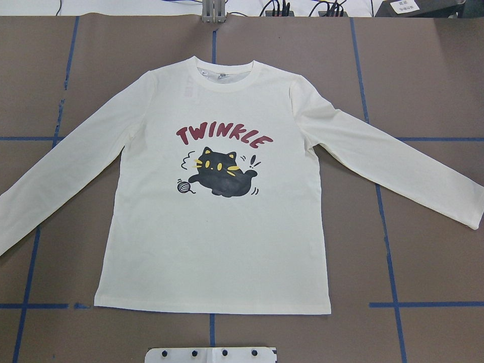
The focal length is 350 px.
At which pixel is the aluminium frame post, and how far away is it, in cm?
(213, 11), 99.1 cm
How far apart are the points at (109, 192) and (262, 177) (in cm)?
37.2
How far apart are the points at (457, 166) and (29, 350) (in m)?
1.064
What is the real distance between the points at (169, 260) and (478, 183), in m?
0.765
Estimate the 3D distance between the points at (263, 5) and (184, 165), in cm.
66.7
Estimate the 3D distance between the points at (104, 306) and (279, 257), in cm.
39.3
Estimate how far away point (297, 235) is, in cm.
81.1
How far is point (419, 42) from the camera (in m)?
1.021
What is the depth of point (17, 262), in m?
0.785
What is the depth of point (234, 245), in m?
0.801
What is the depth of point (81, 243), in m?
0.798
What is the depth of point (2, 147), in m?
0.886
